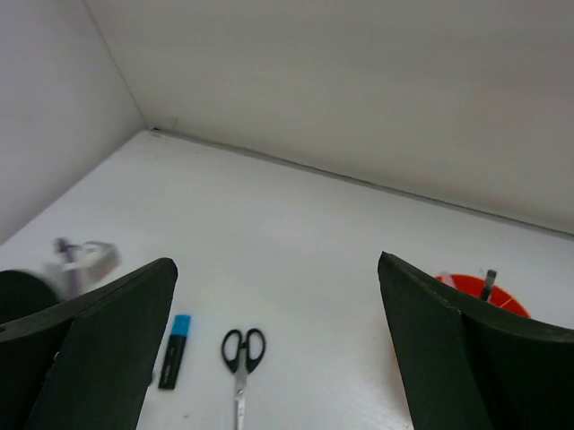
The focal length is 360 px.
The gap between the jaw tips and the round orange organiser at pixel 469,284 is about 39 centimeters.
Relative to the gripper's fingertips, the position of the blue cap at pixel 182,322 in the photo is lower.
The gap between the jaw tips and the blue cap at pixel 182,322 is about 43 centimeters.
